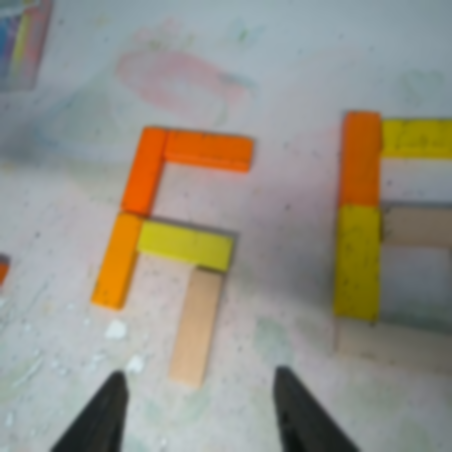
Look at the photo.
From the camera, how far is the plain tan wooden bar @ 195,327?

224 mm

